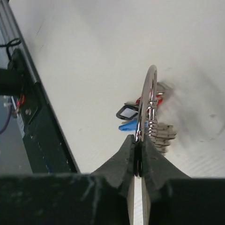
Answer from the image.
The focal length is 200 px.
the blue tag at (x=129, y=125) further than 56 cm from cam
nope
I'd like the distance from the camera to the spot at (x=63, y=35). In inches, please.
~15.8 in
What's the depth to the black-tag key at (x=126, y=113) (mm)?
~269 mm
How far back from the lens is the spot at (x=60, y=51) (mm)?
~407 mm
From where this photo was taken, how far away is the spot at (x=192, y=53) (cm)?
~21.7 cm
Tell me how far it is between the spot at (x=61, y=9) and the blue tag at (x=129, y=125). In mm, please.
~287 mm
